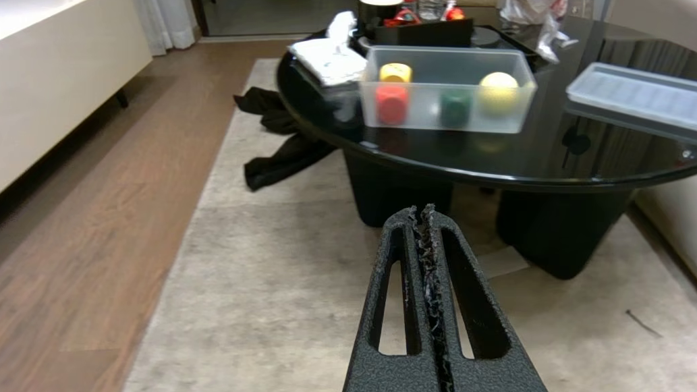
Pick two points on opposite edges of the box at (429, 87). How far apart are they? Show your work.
Physical size ≈ 25.2 cm
Edge pixels: (359, 84), (534, 92)
Size in pixels = sqrt((534 - 359)^2 + (92 - 84)^2) = 175 px
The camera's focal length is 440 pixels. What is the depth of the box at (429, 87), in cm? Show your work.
Distance = focal length * physical size / size in pixels = 440 * 25.2 / 175 = 63.4 cm
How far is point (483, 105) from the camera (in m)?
0.652
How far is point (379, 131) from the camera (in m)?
0.689
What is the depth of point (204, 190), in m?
1.302
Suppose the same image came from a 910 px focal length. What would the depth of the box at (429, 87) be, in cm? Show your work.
Distance = focal length * physical size / size in pixels = 910 * 25.2 / 175 = 131.0 cm
